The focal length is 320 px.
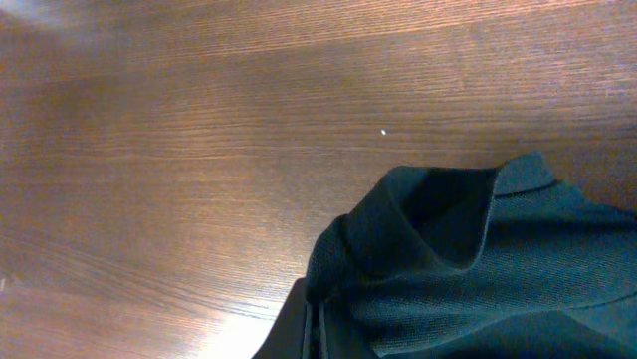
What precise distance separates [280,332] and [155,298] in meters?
0.370

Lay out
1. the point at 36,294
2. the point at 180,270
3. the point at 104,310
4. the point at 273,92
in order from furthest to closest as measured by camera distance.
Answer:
the point at 36,294 → the point at 104,310 → the point at 180,270 → the point at 273,92

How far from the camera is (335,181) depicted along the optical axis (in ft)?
0.985

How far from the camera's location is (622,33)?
231 mm

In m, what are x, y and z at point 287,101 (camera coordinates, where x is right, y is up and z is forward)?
(-0.031, 0.077, 0.316)

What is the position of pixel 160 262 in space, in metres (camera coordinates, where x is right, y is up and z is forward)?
(-0.181, -0.094, 0.367)

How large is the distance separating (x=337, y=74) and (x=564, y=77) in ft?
0.588

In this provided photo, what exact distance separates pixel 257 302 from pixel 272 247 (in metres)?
0.059

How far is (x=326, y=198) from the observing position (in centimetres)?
30.3

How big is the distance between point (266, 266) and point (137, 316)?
0.609 feet

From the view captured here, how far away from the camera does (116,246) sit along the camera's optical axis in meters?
0.389

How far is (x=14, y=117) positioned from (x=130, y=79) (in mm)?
222

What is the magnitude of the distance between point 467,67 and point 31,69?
0.555 meters

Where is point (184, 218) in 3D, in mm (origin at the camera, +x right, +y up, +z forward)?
(-148, -43, 356)

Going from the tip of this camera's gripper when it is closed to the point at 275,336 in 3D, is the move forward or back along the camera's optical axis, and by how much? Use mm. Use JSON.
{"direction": "back", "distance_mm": 33}

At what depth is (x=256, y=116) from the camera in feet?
1.075

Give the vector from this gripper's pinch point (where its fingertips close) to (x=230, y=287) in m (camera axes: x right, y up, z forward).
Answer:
(-0.092, -0.078, 0.241)

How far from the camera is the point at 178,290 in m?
0.358

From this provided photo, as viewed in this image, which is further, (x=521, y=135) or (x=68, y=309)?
(x=68, y=309)

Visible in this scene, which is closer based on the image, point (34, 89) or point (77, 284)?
point (77, 284)

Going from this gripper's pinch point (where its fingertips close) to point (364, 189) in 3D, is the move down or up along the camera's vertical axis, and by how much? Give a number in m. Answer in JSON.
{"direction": "up", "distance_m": 0.025}

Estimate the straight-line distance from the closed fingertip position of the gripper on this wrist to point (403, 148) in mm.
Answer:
209

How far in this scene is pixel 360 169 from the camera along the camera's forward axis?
0.961 feet

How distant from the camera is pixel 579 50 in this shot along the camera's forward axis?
9.39 inches

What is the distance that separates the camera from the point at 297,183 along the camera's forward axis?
0.313 meters

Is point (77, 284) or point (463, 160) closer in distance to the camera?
point (463, 160)

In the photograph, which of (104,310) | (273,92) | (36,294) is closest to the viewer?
(273,92)
